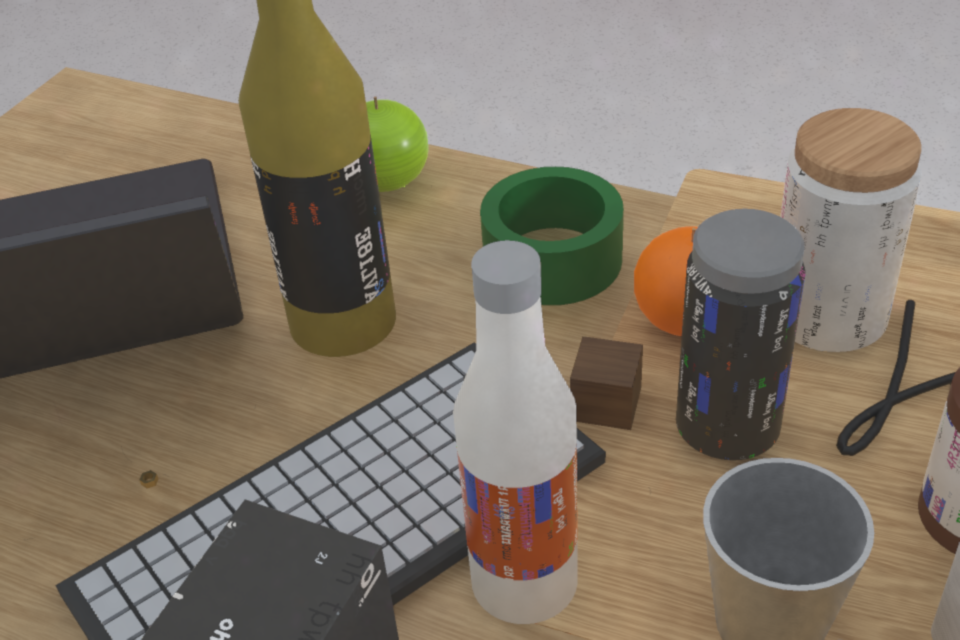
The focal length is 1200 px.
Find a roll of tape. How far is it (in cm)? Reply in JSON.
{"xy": [561, 209], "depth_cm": 90.4}
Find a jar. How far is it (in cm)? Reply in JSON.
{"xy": [738, 332], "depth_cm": 65.7}
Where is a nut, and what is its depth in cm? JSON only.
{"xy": [148, 476], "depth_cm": 75.2}
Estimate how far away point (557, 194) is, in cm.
89.5
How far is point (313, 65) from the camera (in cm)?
69.3
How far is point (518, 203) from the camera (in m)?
0.891
